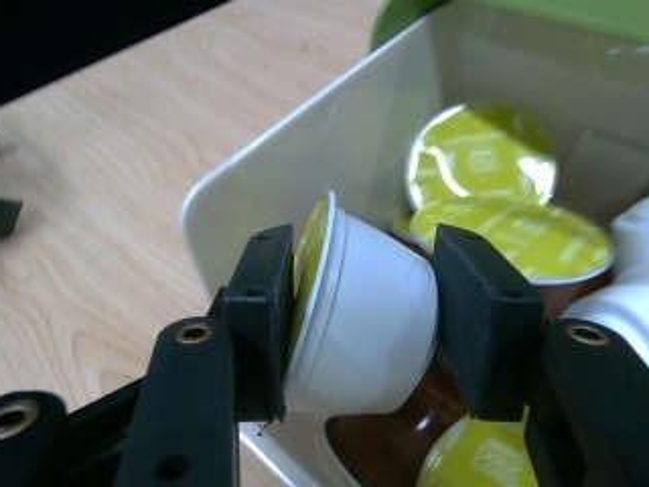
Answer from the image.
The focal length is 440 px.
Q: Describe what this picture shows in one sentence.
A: A black two-fingered gripper holds a white capsule with a yellow-green lid over a white container holding more capsules, on a light wood-grain surface.
Q: Camera-wise, the white coffee capsule at (362, 313) or the white box at (291, 173), which is closer? Use a full sentence.
A: Between the white coffee capsule at (362, 313) and the white box at (291, 173), the lens is nearest to the white coffee capsule.
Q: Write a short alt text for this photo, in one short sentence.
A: A black gripper grasps a white capsule above a bin of capsules.
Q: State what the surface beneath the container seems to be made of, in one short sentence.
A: It seems to be made of light wood or a wood-look laminate.
